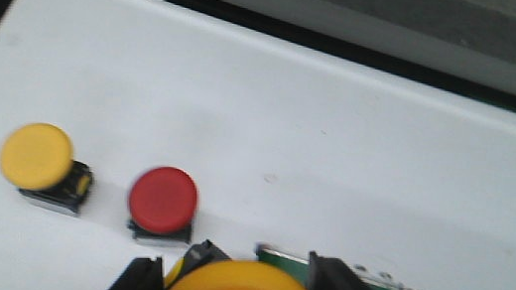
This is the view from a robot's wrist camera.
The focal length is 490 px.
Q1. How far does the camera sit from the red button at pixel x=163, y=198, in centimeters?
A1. ~26.1 cm

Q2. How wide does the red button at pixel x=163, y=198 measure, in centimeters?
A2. ~3.6 cm

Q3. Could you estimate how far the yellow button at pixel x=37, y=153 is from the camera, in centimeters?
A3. ~26.1 cm

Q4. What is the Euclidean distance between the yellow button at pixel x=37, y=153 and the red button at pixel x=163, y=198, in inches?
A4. ~2.8 in

